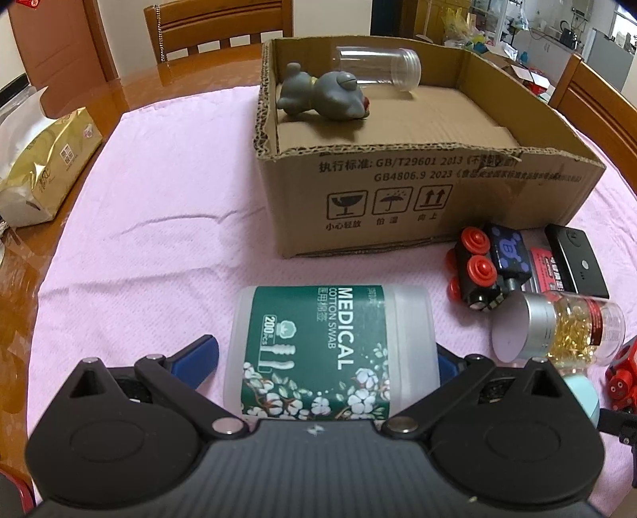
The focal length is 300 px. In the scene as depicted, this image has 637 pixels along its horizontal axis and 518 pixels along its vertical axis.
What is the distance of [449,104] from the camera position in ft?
0.911

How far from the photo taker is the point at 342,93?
19.9cm

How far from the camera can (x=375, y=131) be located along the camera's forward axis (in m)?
0.227

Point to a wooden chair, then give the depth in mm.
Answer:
(219, 28), 545 mm

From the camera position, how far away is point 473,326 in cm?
15.4

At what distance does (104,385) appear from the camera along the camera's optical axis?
0.214 ft

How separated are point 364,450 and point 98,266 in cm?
21.2

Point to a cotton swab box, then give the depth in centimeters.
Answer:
(330,351), 11.2 centimeters

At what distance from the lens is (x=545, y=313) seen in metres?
0.113

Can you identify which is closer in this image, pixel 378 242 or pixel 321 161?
pixel 321 161

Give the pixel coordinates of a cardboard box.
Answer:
(398, 191)

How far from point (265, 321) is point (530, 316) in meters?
0.124

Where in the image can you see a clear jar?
(378, 69)

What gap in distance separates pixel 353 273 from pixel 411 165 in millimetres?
72

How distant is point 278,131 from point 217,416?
8.48 inches

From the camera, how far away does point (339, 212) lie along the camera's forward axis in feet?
0.485

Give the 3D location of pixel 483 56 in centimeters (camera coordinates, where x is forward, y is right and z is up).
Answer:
(214.1, 177.2, 222.7)

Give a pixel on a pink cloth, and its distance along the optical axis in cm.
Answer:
(159, 199), 20.8 cm

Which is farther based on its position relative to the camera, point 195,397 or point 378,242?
point 378,242

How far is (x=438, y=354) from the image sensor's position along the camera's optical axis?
0.110 m

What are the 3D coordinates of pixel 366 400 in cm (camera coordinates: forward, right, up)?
(10.1, 1.9, -4.9)

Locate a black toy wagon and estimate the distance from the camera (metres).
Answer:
(482,267), 0.143 metres

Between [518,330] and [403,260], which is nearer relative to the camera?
[518,330]
